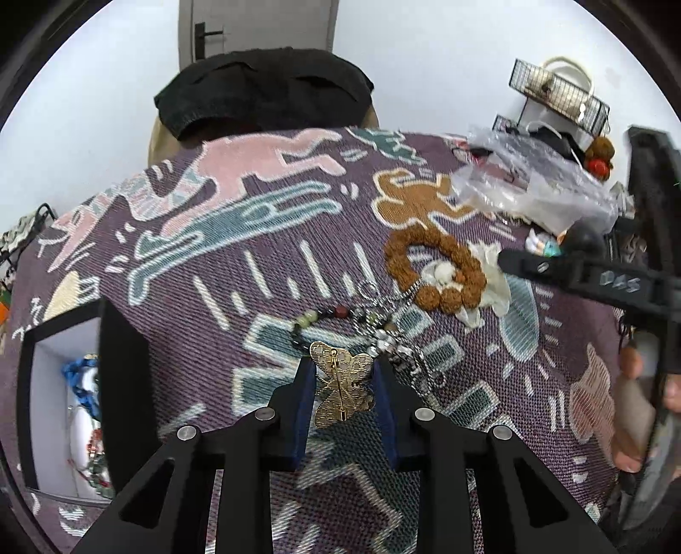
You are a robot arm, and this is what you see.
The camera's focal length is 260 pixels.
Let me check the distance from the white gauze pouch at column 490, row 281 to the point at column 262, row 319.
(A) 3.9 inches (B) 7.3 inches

B

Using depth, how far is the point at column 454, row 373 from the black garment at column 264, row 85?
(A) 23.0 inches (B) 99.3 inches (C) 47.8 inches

A

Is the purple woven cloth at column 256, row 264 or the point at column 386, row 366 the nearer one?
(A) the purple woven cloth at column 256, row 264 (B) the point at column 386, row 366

B

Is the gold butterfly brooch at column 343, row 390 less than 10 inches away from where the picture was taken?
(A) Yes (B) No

A

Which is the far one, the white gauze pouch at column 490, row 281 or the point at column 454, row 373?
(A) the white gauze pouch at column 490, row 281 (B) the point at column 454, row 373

A

